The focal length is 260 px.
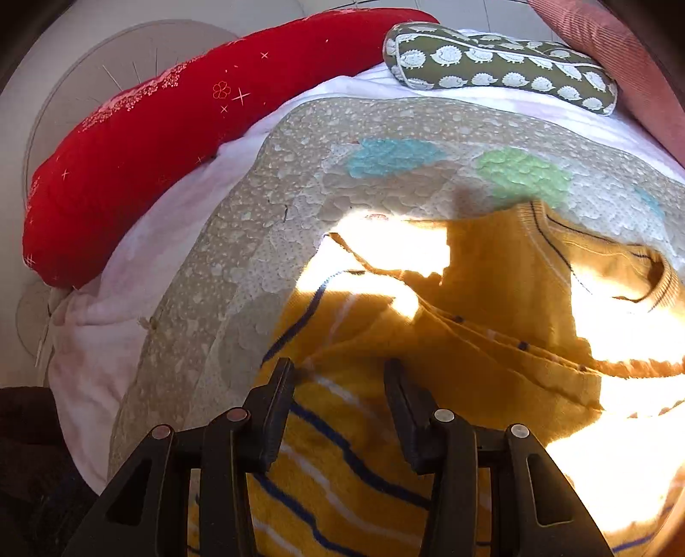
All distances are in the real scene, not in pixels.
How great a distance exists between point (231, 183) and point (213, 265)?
15.6 cm

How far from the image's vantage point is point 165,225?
34.0cm

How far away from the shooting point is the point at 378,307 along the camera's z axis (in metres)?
0.126

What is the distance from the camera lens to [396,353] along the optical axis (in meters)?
0.117

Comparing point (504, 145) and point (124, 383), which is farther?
point (124, 383)

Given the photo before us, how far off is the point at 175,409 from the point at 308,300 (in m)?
0.152

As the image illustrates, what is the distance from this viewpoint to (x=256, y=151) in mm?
317

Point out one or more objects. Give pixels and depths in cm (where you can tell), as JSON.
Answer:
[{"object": "beige patterned quilt", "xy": [274, 196], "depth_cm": 25.0}, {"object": "small yellow sweater", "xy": [449, 334], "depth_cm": 11.6}, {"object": "green hedgehog-print cushion", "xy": [497, 64]}]

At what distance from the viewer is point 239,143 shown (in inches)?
13.99

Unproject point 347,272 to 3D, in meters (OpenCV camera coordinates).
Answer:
(0.006, -0.013, 0.147)

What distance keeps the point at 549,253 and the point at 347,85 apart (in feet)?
1.219

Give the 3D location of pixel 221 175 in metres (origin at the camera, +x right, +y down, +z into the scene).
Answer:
(-0.179, -0.185, 0.347)

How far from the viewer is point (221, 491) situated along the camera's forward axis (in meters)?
0.045

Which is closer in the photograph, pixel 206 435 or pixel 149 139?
pixel 206 435

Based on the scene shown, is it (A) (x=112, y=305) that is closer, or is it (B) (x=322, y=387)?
(B) (x=322, y=387)

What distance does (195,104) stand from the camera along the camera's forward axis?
0.291 metres

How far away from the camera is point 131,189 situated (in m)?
0.323

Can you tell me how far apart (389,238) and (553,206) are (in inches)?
5.47
